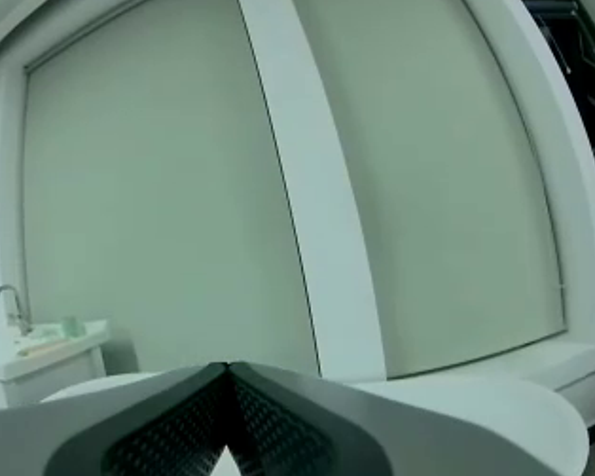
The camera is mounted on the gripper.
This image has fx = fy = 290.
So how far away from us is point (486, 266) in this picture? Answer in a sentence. The camera is separated from point (486, 266) by 0.985 metres.
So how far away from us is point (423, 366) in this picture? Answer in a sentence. The camera is separated from point (423, 366) by 0.995 metres.
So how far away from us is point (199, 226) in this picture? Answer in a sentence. The camera is separated from point (199, 226) by 1.075 metres.
